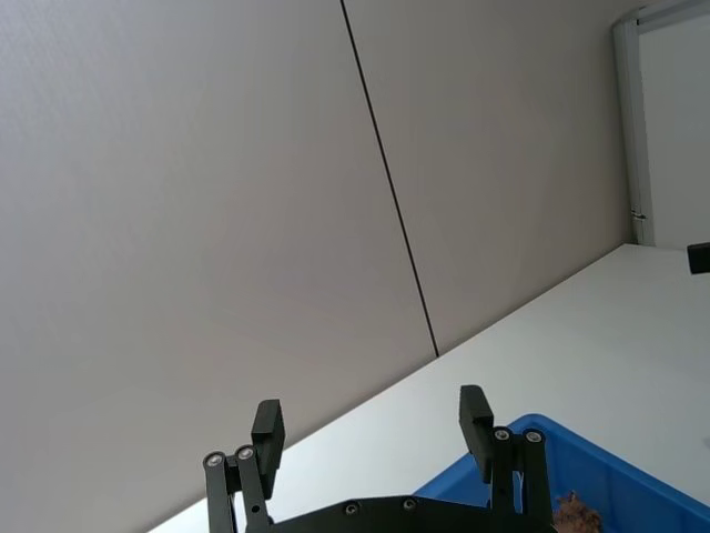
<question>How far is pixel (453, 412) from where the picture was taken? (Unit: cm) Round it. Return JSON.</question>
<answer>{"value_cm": 49}</answer>
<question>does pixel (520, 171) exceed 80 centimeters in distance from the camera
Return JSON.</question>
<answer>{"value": false}</answer>
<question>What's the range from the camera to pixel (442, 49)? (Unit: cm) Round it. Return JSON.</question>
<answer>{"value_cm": 54}</answer>
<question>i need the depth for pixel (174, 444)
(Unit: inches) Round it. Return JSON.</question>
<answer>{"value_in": 18}</answer>
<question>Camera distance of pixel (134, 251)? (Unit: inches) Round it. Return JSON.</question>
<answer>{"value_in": 16}</answer>
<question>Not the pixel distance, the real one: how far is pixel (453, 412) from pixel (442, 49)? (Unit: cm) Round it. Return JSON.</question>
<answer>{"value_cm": 43}</answer>
